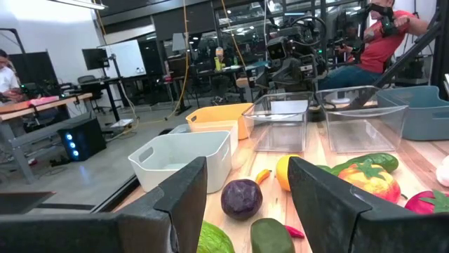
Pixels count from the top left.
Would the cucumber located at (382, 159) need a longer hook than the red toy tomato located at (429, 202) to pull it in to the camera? yes
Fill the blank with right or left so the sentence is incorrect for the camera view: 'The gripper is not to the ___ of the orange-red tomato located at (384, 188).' left
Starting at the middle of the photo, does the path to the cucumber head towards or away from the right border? towards
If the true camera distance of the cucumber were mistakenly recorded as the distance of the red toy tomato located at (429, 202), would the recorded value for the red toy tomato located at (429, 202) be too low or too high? too high
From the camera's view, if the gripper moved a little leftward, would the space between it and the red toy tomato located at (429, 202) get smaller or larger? larger
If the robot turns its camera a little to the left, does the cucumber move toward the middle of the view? no
